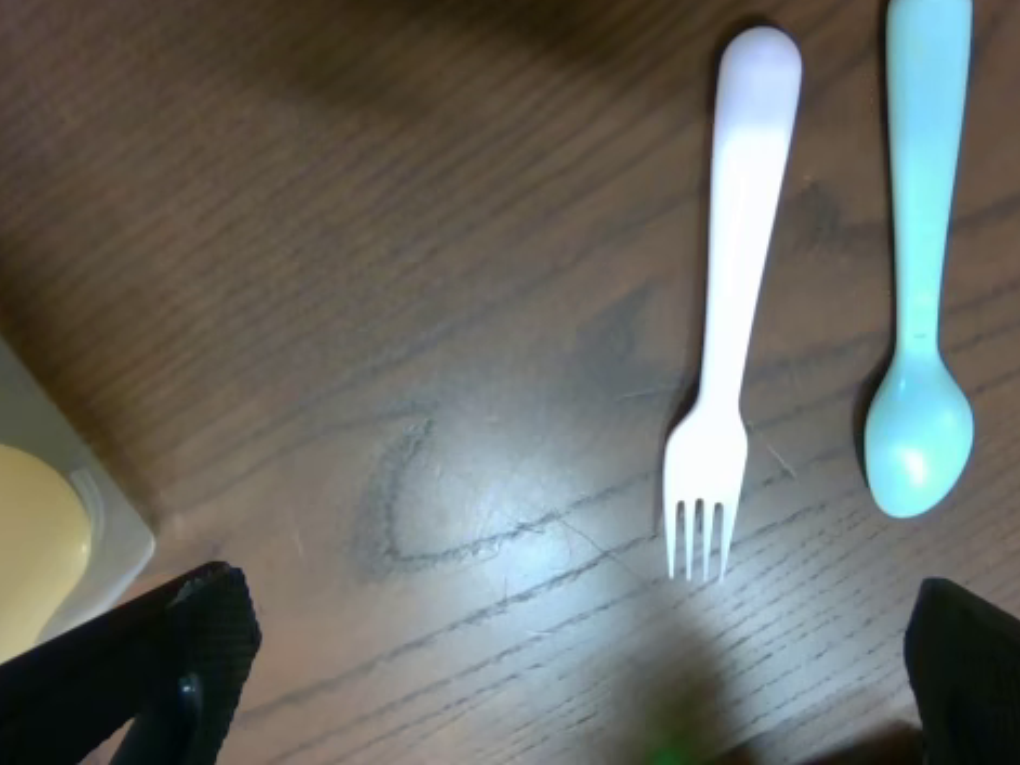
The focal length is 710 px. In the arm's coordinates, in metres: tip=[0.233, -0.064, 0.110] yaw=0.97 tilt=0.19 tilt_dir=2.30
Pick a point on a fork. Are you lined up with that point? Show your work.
Fork: at (761, 61)
Spot straight below the gripper: (553, 387)
Offset right in the image: about 0.055 m
Offset up in the image: about 0.091 m
Image right, in the arm's axes = (cos(yaw), sin(yaw)) = (cos(0.97), sin(0.97)) = (0.565, 0.825)
Image up, in the arm's axes = (-sin(yaw), cos(yaw)) = (-0.825, 0.565)
Move = offset right * image right + offset up * image up = 0.055 * (0.565, 0.825) + 0.091 * (-0.825, 0.565) = (-0.044, 0.097) m
New position = tip + move = (0.233, -0.064) + (-0.044, 0.097) = (0.189, 0.033) m
Distance to move = sqrt((-0.044)^2 + 0.097^2) = 0.107 m
Lined up (within 0.02 m)? 0.107 >= 0.02, so no
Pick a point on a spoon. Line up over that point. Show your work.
Spoon: at (919, 421)
Spot straight below the gripper: (553, 387)
Offset right in the image: about 0.110 m
Offset up in the image: about -0.008 m
Image right, in the arm's axes = (cos(yaw), sin(yaw)) = (cos(0.97), sin(0.97)) = (0.565, 0.825)
Image up, in the arm's axes = (-sin(yaw), cos(yaw)) = (-0.825, 0.565)
Move = offset right * image right + offset up * image up = 0.110 * (0.565, 0.825) + (-0.008) * (-0.825, 0.565) = (0.069, 0.086) m
New position = tip + move = (0.233, -0.064) + (0.069, 0.086) = (0.302, 0.022) m
Distance to move = sqrt(0.069^2 + 0.086^2) = 0.110 m
Already lined up (within 0.02 m)? 0.110 >= 0.02, so no
